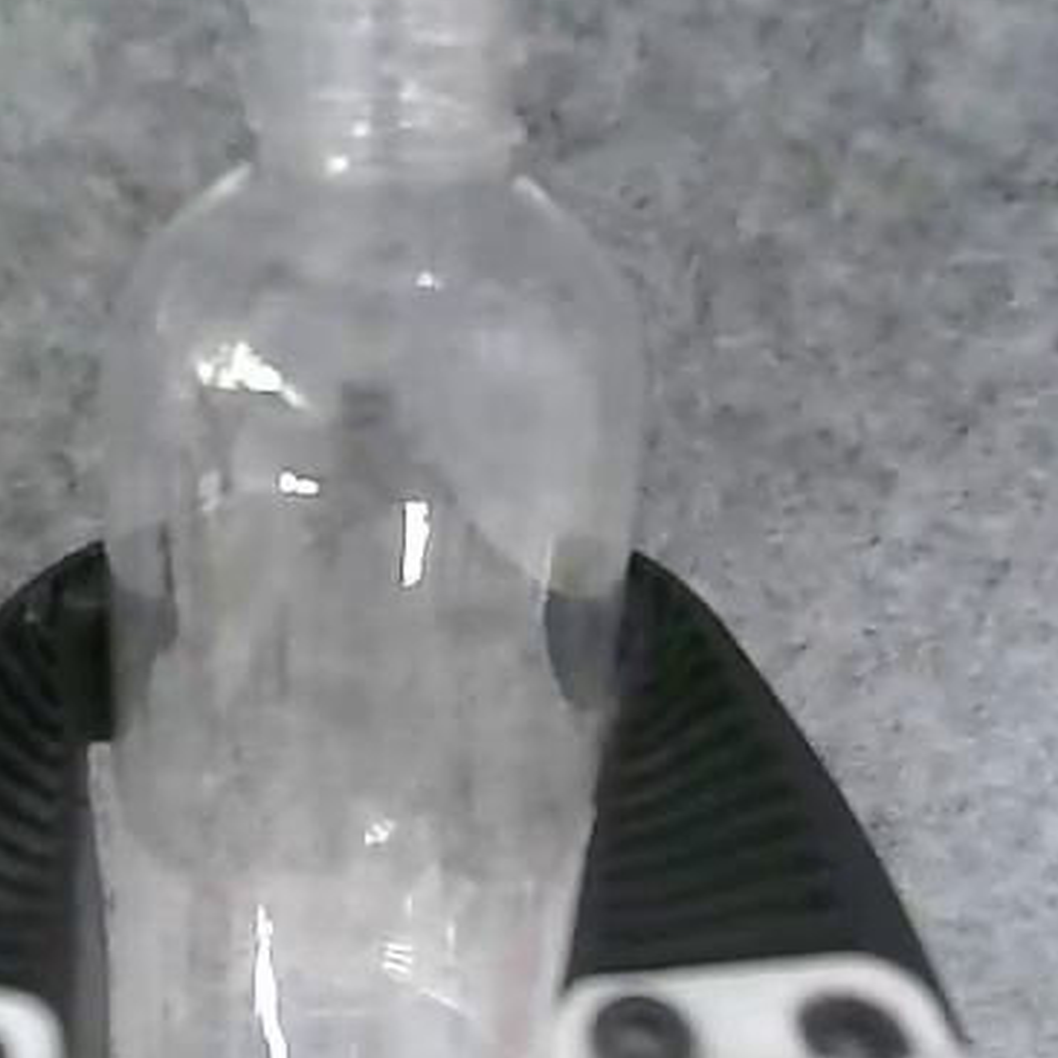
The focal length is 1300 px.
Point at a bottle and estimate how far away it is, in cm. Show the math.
Pixel: (378, 363)
Edges: (108, 510), (633, 510)
Size in the image = 633 - 108 = 525 px
Physical size: about 4.8 cm
Distance = focal length * physical size / size in the image = 1300 * 4.8 / 525 = 11.9 cm
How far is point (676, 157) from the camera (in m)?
0.12
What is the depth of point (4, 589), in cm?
12.7
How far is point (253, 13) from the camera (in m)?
0.11
